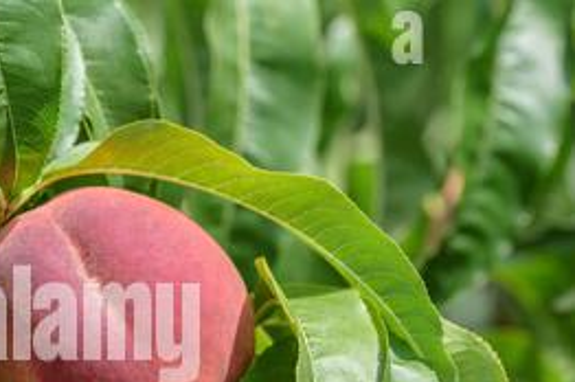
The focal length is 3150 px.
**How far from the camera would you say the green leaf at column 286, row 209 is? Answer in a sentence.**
In camera coordinates, the green leaf at column 286, row 209 has a depth of 30.2 inches.

